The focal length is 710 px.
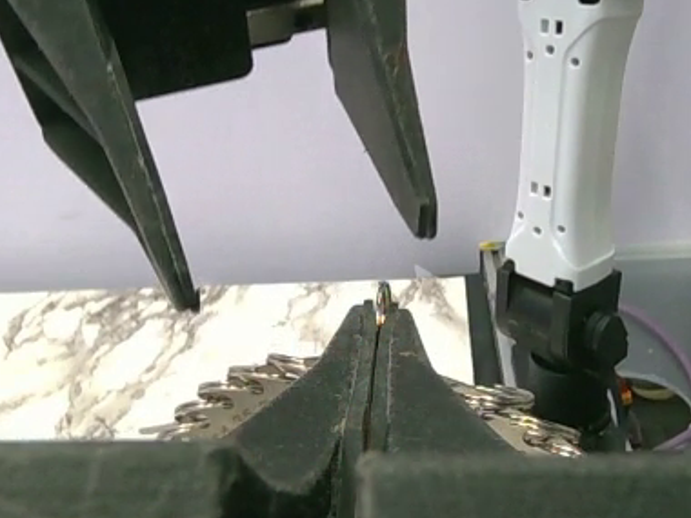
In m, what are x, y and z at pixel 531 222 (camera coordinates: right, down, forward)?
(0.126, -0.024, 0.470)

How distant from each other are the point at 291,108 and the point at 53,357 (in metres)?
0.352

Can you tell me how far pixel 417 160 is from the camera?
0.162 meters

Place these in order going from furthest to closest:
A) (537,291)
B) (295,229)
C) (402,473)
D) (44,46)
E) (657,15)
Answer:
(295,229) > (657,15) > (537,291) > (44,46) > (402,473)

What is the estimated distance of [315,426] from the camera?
0.086m

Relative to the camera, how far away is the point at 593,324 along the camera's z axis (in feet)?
1.565

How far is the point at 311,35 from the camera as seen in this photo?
0.743 m

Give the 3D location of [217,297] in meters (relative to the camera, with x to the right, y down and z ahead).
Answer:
(-0.141, 0.042, 0.811)

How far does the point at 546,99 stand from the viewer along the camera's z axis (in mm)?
429

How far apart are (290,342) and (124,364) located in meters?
0.159

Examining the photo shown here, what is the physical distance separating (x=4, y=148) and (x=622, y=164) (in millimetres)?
700

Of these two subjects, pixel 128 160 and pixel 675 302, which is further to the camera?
pixel 675 302

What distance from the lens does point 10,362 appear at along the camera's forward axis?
29.00 inches

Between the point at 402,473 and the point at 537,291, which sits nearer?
the point at 402,473

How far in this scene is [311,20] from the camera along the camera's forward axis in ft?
0.678

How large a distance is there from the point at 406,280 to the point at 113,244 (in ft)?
1.178

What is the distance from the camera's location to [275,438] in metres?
0.082
